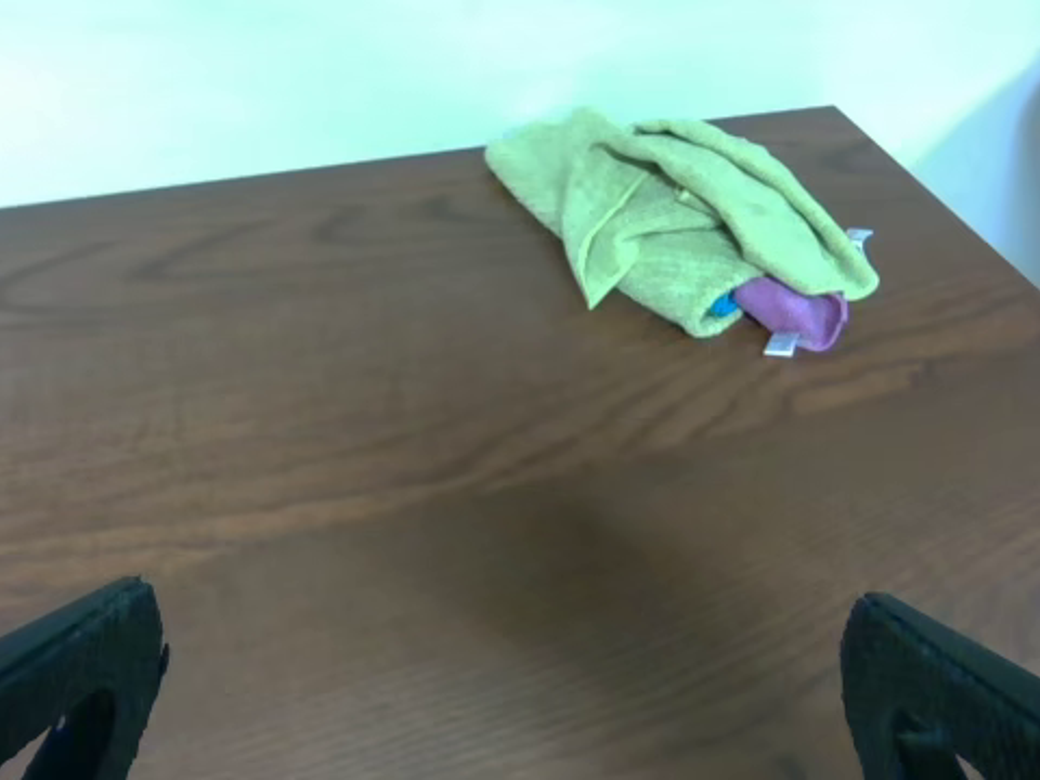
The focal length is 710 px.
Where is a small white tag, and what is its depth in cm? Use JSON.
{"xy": [785, 339], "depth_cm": 49.0}
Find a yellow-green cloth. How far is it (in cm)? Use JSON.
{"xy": [679, 213], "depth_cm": 49.8}
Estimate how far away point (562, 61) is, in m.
0.639
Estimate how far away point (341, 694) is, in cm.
34.5
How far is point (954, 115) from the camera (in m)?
0.838
